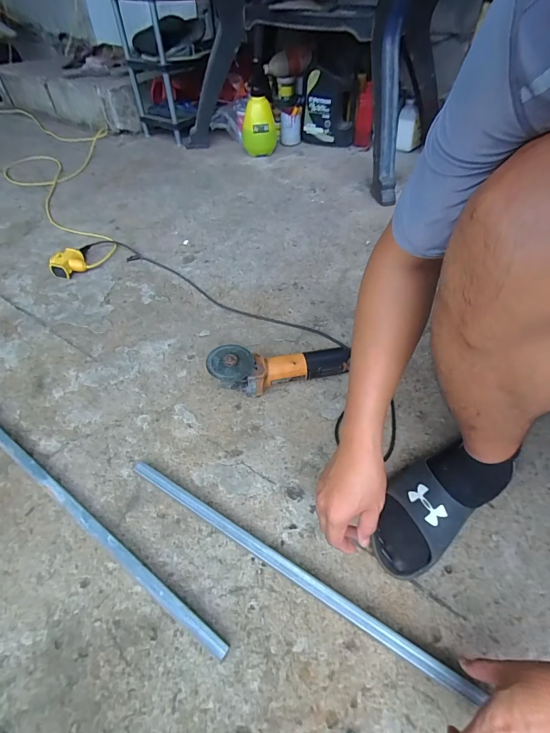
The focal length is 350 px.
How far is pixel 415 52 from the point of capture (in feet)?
3.928

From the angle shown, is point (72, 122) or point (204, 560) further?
point (72, 122)

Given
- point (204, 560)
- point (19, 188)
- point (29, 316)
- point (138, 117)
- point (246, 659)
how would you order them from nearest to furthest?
point (246, 659) → point (204, 560) → point (29, 316) → point (19, 188) → point (138, 117)

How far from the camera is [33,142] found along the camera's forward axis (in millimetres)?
1444

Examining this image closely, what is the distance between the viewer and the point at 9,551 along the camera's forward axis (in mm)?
528

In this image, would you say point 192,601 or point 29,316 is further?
point 29,316

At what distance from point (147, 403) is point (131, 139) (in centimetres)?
141.6

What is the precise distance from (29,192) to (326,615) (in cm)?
153.6

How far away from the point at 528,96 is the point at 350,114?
61.41 inches

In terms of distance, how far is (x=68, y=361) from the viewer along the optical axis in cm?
76.1

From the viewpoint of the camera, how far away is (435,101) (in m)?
1.356

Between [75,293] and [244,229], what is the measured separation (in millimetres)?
523

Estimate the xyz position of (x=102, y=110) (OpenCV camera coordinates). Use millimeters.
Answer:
(-733, -1083, 1479)

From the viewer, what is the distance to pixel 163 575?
0.507m

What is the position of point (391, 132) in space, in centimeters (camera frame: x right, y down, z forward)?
(36.8, -73.6, 109.8)

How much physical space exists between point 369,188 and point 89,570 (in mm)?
1321

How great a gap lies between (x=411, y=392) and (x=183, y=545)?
0.498m

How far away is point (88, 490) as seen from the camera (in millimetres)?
584

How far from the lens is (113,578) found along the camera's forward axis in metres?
0.506

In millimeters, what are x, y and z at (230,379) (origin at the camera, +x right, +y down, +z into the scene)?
(-78, 23, 621)

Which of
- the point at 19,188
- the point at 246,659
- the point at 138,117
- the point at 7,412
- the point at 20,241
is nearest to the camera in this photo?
the point at 246,659

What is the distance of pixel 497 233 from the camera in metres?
0.204

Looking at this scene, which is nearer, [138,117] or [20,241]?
[20,241]
